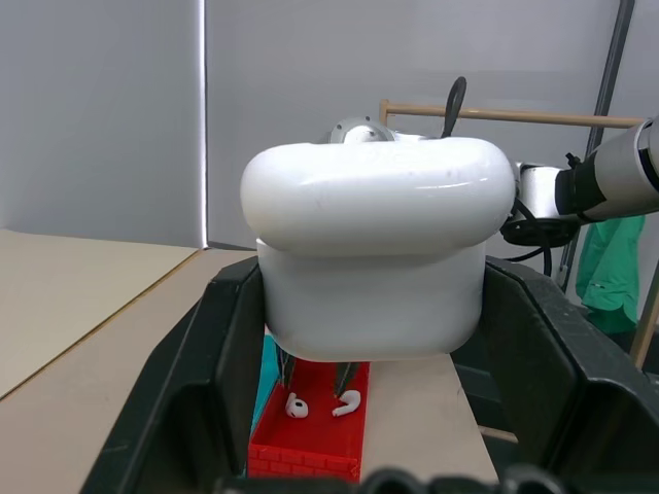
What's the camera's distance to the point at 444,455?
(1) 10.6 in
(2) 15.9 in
(1) 10.6 in

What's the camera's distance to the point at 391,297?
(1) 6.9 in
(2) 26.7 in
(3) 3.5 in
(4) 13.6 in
(3) 3.5 in

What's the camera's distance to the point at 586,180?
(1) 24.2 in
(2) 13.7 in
(2) 13.7 in

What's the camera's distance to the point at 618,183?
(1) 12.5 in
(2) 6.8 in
(1) 12.5 in

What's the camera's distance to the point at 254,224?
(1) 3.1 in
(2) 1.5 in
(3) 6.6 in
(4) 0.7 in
(1) 3.1 in

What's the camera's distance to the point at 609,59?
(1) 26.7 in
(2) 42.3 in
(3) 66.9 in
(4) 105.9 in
(2) 42.3 in

